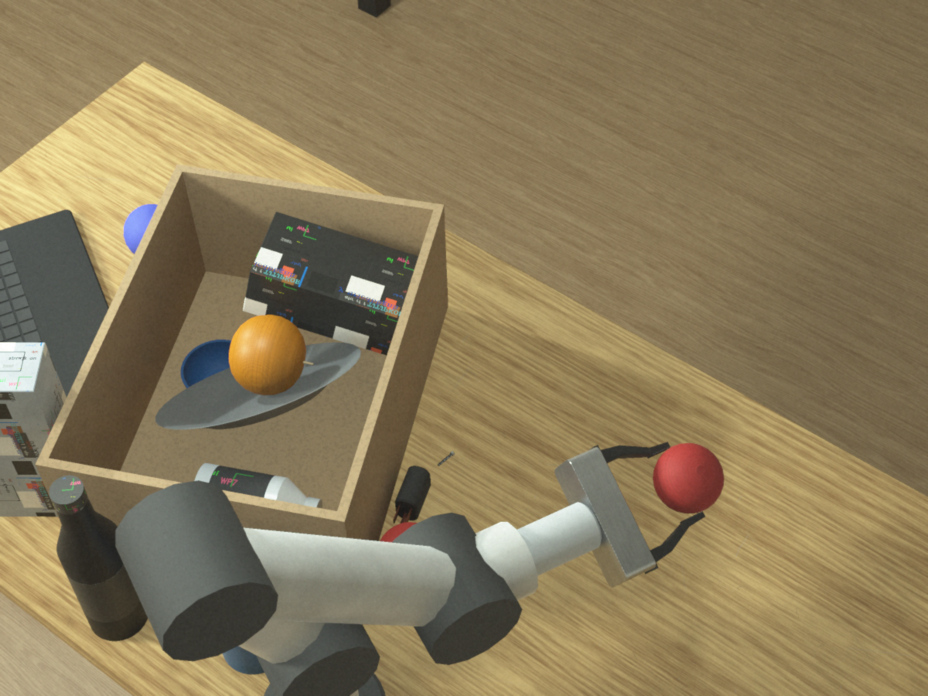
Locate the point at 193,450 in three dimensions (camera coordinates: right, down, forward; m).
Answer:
(-0.290, 0.110, 1.612)

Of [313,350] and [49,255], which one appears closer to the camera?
[313,350]

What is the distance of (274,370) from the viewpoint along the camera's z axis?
1.504 metres

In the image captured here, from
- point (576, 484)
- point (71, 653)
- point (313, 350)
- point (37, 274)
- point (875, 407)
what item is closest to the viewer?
point (576, 484)

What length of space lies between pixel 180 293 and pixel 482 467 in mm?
401

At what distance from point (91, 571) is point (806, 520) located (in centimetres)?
71.6

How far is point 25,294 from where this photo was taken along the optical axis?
68.47 inches

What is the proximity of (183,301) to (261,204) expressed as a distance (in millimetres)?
154

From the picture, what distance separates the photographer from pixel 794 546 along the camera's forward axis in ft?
5.022

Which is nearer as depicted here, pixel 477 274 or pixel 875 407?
pixel 477 274

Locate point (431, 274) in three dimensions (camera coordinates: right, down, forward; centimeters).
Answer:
(-3.4, -7.8, 159.4)

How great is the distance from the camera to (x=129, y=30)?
342.5 cm

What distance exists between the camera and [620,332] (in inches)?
67.10

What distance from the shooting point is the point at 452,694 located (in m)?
1.438

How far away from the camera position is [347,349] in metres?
1.575

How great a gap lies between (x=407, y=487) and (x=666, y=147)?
1.790m

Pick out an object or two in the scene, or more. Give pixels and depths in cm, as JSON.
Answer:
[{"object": "bottle", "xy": [95, 564], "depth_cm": 136.7}, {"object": "box", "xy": [329, 282], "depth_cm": 156.3}]

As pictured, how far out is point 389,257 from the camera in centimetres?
160.6
